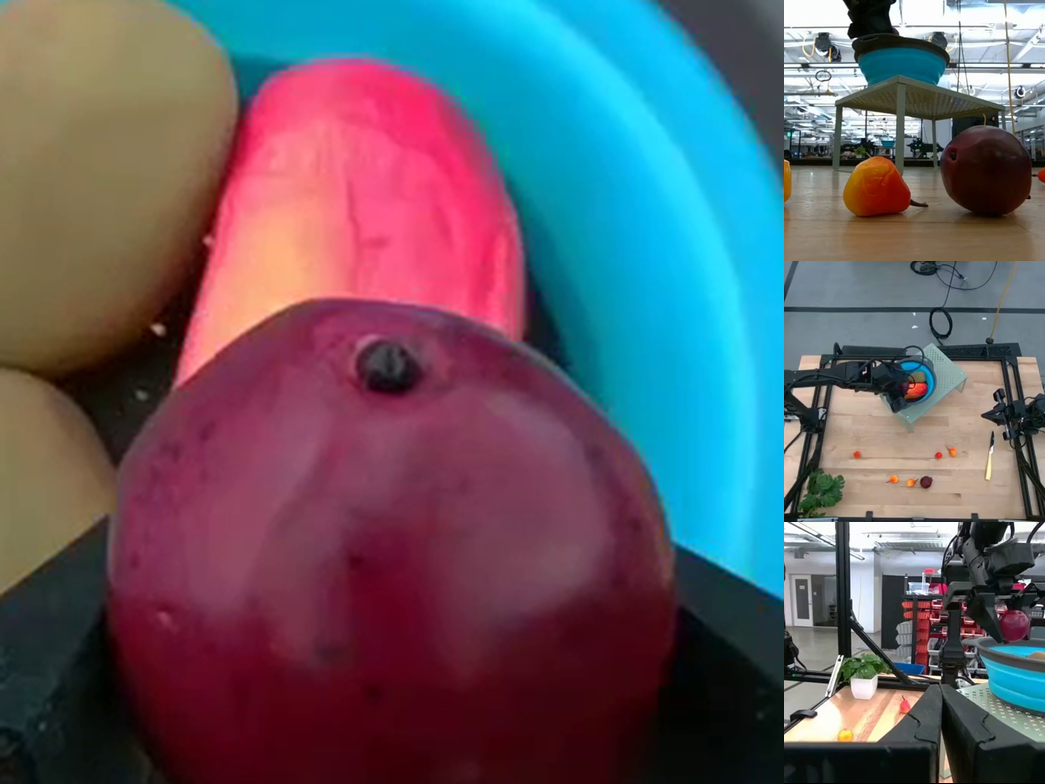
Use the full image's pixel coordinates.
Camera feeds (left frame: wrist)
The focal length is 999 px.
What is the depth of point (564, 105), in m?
0.165
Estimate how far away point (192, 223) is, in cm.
16.5
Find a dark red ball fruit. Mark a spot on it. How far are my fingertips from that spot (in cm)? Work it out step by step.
Where the fingertips would meet: at (363, 536), depth ≈ 11.0 cm
Dark red ball fruit: at (392, 591), depth ≈ 6.8 cm
Ahead = object depth - fingertip depth = 6.8 - 11.0 = -4.2 cm
Right of the fingertips ≈ -0.2 cm
Down from the fingertips ≈ -0.3 cm
Straight-line distance = sqrt(ahead^2 + right^2 + down^2) = sqrt((-4.2)^2 + (-0.2)^2 + (-0.3)^2) = 4.2 cm
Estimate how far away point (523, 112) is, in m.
0.170
